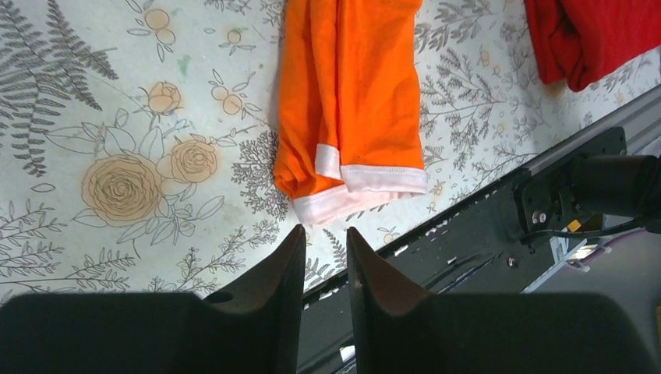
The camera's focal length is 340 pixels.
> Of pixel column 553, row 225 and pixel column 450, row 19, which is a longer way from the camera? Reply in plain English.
Pixel column 553, row 225 is the more distant one.
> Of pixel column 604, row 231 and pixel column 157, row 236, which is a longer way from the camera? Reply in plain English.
Pixel column 604, row 231 is the more distant one.
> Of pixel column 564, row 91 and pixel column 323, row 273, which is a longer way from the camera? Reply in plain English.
Pixel column 564, row 91 is the more distant one.
